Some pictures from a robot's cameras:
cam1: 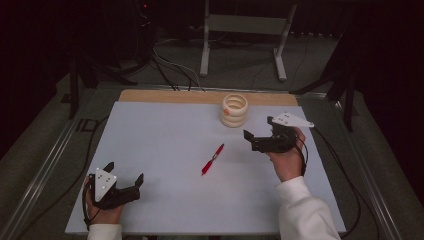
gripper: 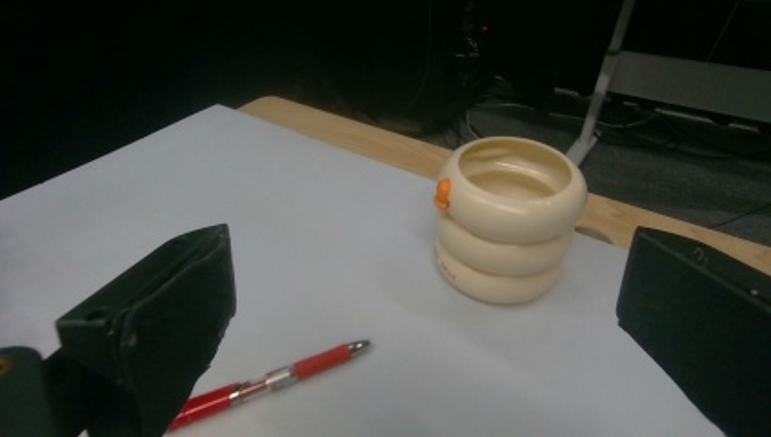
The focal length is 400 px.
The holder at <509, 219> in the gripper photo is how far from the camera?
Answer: 251 mm
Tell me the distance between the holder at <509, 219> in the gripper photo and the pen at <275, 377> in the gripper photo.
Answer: 184 mm
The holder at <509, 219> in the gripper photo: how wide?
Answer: 97 mm
